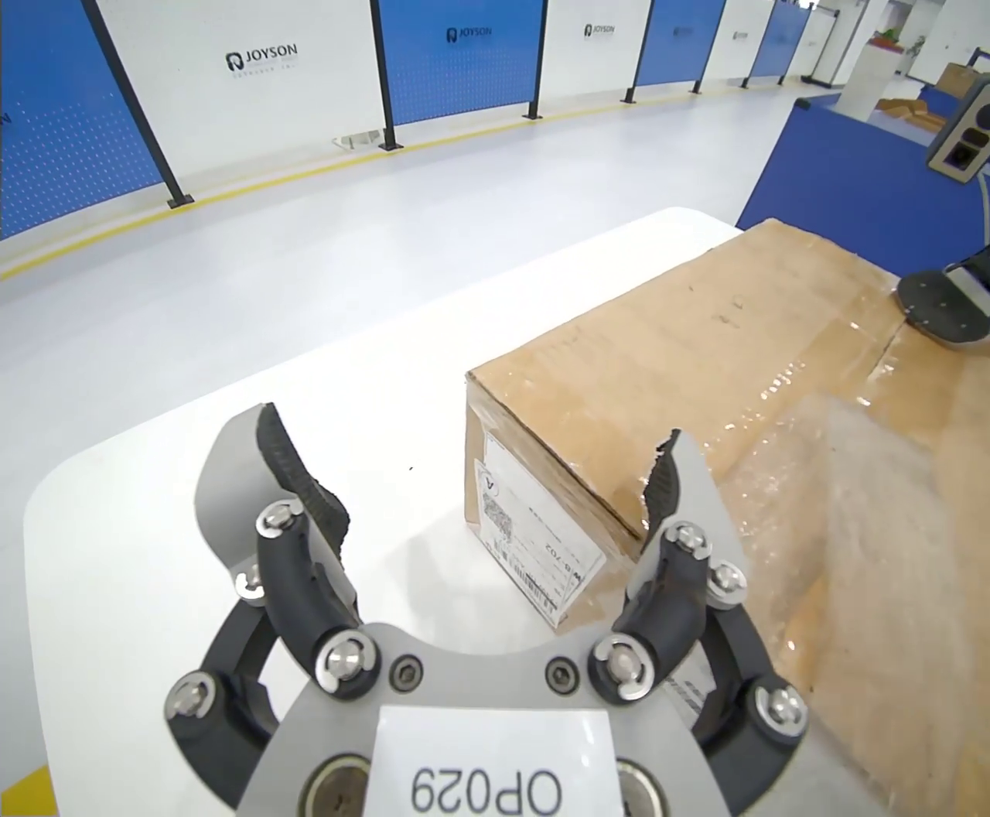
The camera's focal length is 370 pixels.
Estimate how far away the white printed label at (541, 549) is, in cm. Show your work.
Physical span ≈ 7.9 cm
Opposite edges: (475, 477), (580, 592)
Span in the image = sqrt((580 - 475)^2 + (592 - 477)^2) = 156 px
Distance = focal length * physical span / span in the image = 370 * 7.9 / 156 = 18.7 cm
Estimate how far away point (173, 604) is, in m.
0.240
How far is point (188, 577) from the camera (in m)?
0.252
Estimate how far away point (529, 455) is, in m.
0.151
